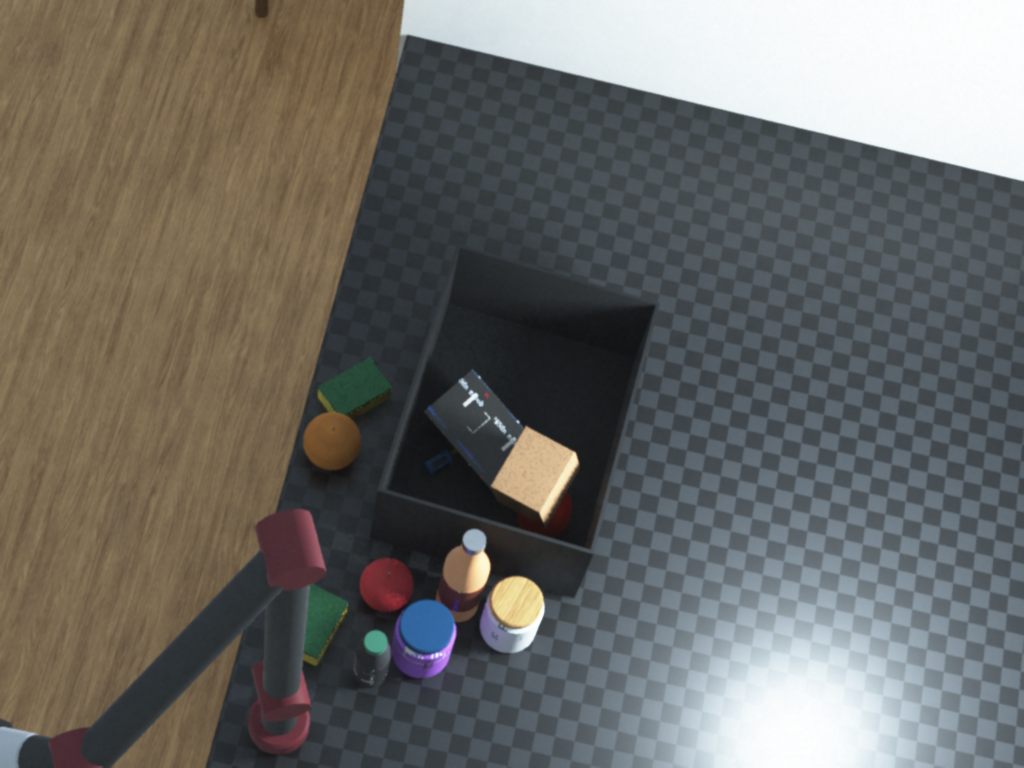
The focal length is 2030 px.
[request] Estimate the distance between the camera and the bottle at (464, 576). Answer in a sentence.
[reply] The z-distance from the camera to the bottle at (464, 576) is 268cm.
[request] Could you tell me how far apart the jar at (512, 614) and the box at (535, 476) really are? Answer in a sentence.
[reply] The real-world distance between the jar at (512, 614) and the box at (535, 476) is approximately 19cm.
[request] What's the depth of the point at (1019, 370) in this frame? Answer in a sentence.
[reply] From the lens, the point at (1019, 370) is about 310cm away.
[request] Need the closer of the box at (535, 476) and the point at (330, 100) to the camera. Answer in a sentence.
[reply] For the box at (535, 476) versus the point at (330, 100), closer to the camera is the box at (535, 476).
